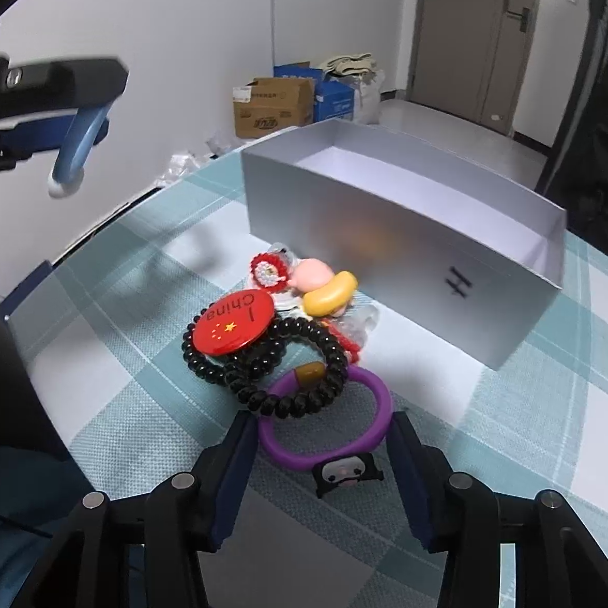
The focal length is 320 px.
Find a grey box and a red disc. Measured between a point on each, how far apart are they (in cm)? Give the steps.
Grey box: pixel (451, 243), depth ≈ 12.3 cm
Red disc: pixel (239, 318), depth ≈ 13.6 cm
Gap across the image ≈ 9.6 cm
Depth gap = 13.6 − 12.3 = 1.3 cm
Distance = √(gap across the image² + depth gap²) = √(9.6² + 1.3²) = 9.7 cm
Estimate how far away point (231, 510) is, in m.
0.08
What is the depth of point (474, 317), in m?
0.14
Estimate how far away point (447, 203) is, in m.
0.20
